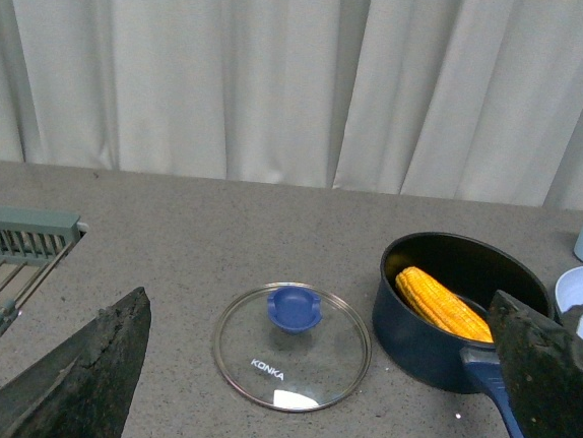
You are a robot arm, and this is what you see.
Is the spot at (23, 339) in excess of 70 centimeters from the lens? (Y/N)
N

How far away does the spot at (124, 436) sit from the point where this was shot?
The camera is separated from the spot at (124, 436) by 13.3 inches.

